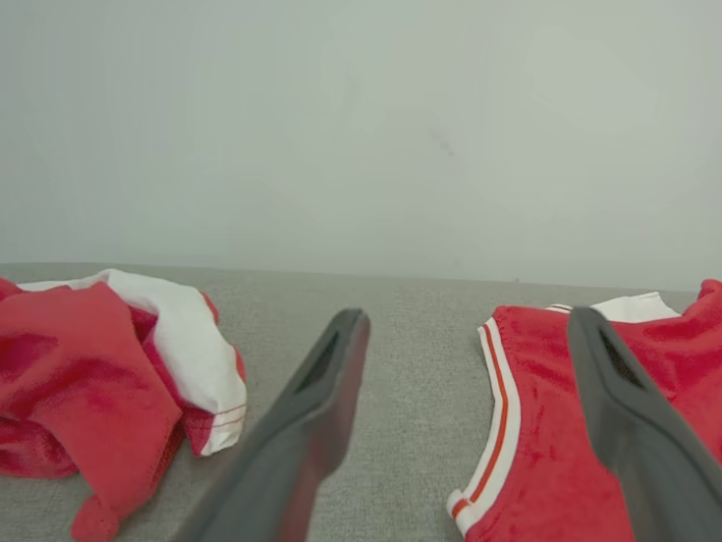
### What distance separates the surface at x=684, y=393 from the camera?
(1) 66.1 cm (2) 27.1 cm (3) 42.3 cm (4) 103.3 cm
2

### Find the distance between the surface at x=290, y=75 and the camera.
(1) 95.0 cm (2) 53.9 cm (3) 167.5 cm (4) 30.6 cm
2

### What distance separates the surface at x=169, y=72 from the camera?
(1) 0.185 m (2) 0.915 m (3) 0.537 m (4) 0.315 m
3

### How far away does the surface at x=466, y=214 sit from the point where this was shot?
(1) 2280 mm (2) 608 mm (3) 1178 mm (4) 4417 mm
2

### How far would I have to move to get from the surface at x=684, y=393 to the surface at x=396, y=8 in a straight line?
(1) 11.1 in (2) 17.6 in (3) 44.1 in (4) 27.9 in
2

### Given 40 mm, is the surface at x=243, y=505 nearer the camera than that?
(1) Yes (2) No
2

